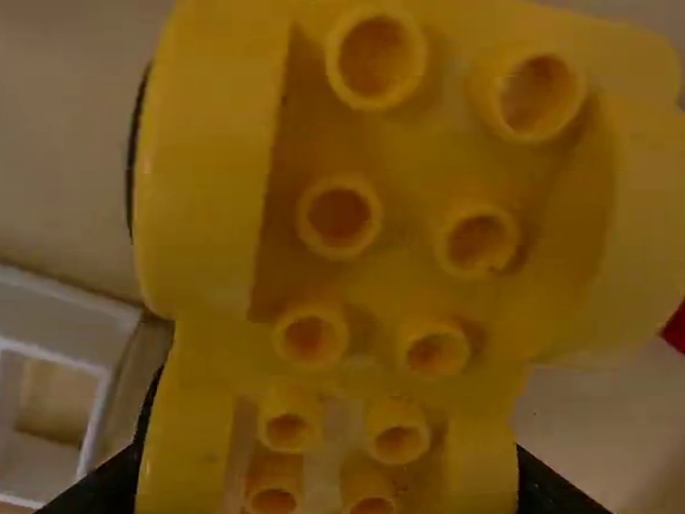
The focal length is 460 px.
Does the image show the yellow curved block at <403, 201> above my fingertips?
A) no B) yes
B) yes
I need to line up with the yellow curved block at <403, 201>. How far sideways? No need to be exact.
right: 0.01 meters
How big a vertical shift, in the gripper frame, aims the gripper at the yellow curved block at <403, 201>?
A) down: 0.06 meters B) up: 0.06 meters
B) up: 0.06 meters
